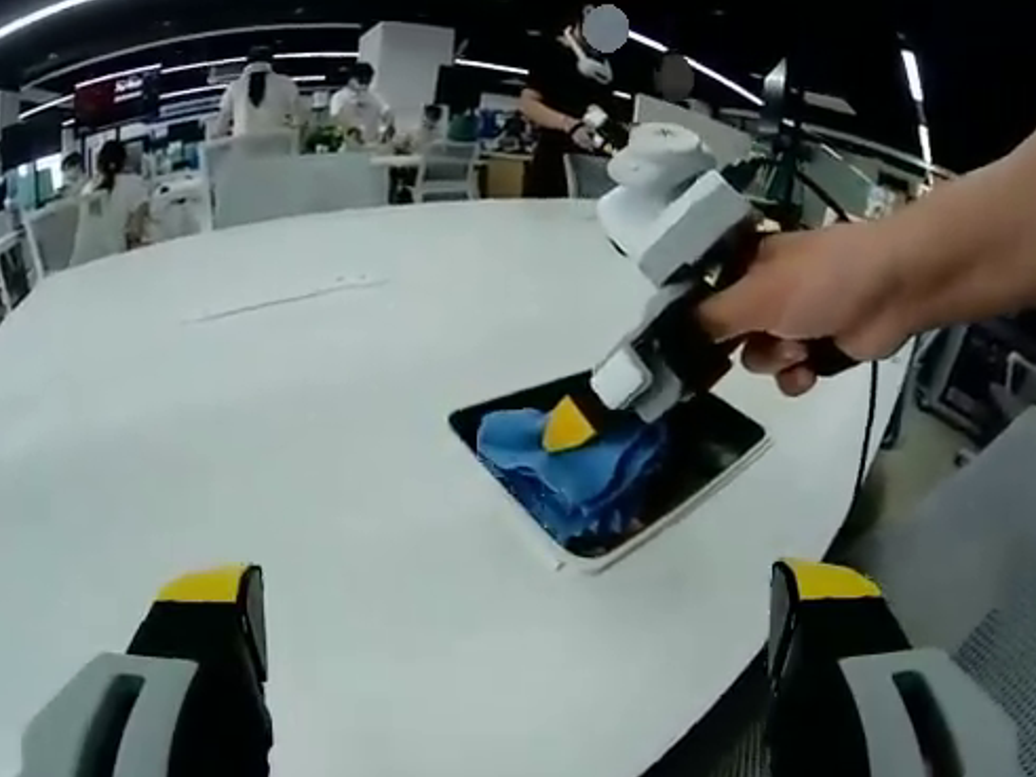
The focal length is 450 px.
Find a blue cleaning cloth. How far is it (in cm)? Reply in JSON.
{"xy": [585, 493], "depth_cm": 25.8}
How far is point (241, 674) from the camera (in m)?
0.064
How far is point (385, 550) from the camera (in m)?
0.243
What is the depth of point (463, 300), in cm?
58.0
